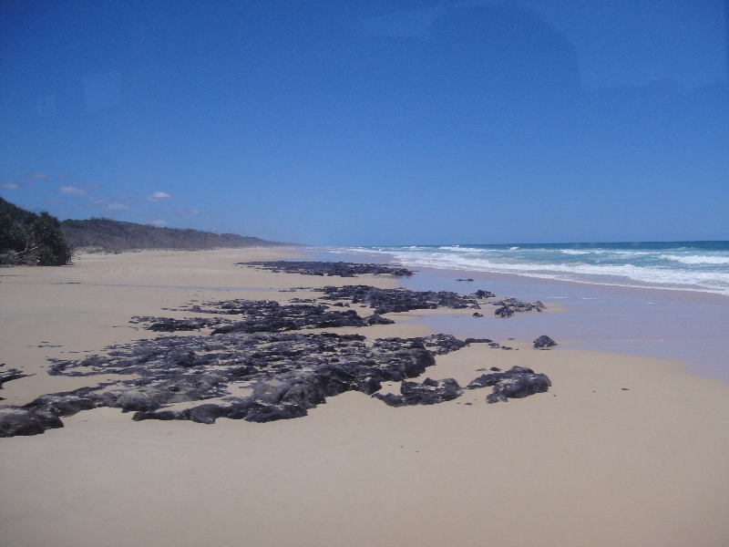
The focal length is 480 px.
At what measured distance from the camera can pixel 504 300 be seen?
14.3 meters

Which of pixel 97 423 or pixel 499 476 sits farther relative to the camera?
pixel 97 423

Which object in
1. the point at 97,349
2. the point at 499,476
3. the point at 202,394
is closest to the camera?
the point at 499,476

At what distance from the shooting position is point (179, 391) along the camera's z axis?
5184mm

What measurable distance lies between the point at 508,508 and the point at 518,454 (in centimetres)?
82

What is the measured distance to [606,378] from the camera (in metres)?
6.14

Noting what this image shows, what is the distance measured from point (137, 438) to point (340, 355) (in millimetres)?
3476

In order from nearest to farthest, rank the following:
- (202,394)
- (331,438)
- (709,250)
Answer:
(331,438)
(202,394)
(709,250)

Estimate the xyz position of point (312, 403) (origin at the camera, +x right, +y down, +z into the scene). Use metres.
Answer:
(-0.55, 1.35, 5.00)

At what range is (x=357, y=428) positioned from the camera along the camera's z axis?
4.47 m

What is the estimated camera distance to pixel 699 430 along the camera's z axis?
4430mm

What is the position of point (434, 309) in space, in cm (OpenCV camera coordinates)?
(192, 99, 1322)

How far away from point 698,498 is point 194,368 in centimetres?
545

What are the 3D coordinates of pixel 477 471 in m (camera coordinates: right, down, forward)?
(0.86, 1.51, 3.65)

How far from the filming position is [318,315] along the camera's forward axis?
1123 cm

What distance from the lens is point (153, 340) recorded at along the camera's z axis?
27.3ft

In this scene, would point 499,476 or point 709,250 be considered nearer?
point 499,476

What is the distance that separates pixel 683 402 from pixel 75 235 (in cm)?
5568

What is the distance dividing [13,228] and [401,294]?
70.1ft

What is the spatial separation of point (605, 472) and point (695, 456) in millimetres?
916

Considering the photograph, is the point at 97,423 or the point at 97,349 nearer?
the point at 97,423

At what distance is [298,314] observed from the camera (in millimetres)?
11445

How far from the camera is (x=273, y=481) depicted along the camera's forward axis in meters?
3.48
